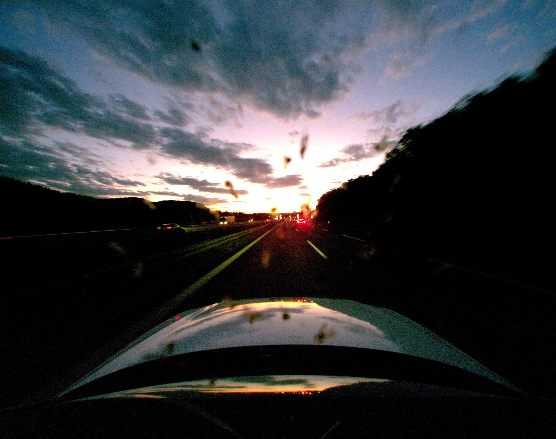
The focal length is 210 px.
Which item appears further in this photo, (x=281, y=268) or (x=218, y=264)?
(x=218, y=264)

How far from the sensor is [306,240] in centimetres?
1486

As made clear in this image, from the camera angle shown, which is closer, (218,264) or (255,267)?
(255,267)

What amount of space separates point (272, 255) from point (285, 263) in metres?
1.71

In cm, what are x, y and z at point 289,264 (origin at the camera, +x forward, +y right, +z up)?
(701, 39, -150)

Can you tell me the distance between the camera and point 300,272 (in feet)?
19.3

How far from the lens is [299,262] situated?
23.9ft

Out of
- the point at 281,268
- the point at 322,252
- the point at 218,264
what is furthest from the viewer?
the point at 322,252

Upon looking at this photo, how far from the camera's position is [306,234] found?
1960 cm

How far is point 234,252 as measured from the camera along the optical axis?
10.0 m

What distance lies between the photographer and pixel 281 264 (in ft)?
22.9

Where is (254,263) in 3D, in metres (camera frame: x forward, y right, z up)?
(7.25, -0.80, -1.52)

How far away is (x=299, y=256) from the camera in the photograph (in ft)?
27.7

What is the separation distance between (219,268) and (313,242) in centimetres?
789

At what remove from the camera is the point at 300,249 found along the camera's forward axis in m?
10.5

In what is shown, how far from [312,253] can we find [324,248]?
1682mm

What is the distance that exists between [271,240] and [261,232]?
8.76 metres

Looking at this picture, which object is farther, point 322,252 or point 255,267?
point 322,252

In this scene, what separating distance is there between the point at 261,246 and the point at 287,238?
203 inches

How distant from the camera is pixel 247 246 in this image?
39.3 ft

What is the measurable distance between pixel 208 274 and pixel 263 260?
7.53 ft

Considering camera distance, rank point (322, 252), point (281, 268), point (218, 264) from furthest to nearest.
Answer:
point (322, 252) → point (218, 264) → point (281, 268)

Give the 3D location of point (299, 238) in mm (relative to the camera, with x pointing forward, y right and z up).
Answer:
(16367, 1705, -1496)
